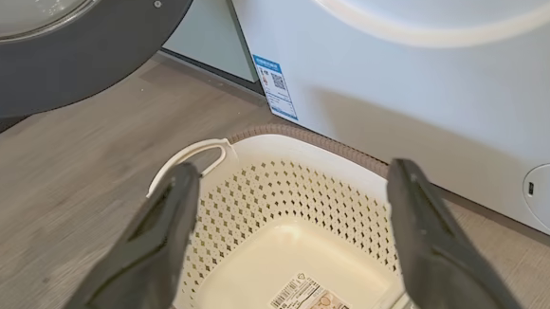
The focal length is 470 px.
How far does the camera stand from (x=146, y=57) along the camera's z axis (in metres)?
0.563

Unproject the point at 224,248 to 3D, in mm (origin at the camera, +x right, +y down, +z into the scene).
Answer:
(-65, 122, 626)

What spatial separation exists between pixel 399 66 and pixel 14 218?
724mm

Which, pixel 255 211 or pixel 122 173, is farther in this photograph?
pixel 122 173

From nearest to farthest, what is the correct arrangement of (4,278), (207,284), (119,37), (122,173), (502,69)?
(502,69)
(119,37)
(207,284)
(4,278)
(122,173)

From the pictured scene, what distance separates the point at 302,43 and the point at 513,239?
0.354 m

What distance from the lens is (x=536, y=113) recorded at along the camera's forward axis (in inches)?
16.38

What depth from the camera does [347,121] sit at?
0.664 m

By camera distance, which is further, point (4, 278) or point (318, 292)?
point (4, 278)

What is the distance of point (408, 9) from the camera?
0.464 metres

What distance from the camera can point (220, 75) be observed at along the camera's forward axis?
1.002 m

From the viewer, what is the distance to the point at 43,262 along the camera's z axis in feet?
2.432

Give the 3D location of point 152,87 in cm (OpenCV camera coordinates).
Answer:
(-28.4, -15.5, 107.8)

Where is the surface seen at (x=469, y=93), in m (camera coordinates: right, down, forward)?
(0.198, -0.061, 0.459)

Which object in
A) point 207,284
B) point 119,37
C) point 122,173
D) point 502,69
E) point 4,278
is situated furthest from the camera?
point 122,173

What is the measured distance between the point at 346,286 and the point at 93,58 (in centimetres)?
39.2

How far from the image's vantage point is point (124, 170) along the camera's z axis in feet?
2.852

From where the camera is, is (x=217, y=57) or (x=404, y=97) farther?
(x=217, y=57)

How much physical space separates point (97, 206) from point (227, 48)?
0.349 m

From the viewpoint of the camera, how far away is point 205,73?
106.2 centimetres

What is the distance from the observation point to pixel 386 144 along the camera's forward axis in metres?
0.630

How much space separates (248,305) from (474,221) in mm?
295

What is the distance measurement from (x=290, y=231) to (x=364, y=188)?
0.547ft
